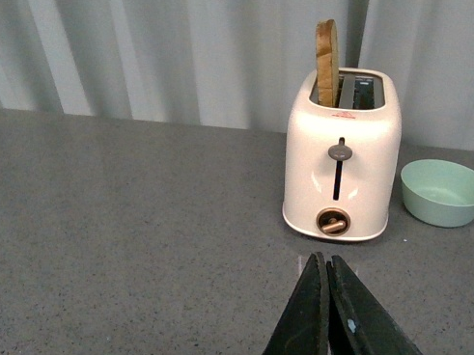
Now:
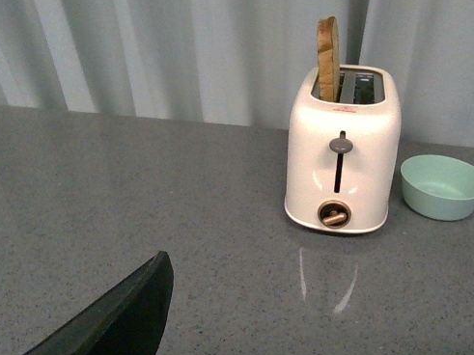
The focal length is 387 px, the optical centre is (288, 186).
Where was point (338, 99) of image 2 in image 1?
[337, 104]
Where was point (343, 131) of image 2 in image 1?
[342, 138]
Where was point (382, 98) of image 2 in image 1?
[382, 103]
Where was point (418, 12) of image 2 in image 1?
[418, 13]
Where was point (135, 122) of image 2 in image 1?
[132, 126]
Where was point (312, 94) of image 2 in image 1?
[310, 98]
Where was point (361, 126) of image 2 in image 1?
[360, 133]
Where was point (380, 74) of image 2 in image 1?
[380, 78]
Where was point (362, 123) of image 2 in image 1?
[361, 130]
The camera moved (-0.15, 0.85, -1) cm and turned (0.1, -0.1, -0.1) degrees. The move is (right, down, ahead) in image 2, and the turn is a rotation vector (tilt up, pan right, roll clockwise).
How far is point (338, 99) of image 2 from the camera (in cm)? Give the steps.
Match in image 1: (337, 104)
Lens distortion: small
Corrected for the turn = (337, 104) rotated by (-0.1, 0.1, 0.1) degrees = (338, 105)
Disparity in y = 105 − 99 = 6 px, too small to triangulate
Depth by eye ≈ 49.0 cm
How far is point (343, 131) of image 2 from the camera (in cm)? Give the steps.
Match in image 1: (342, 138)
Lens distortion: small
Corrected for the turn = (342, 138) rotated by (-0.1, 0.1, 0.1) degrees = (343, 139)
Disparity in y = 139 − 131 = 8 px, too small to triangulate
Depth by eye ≈ 40.2 cm
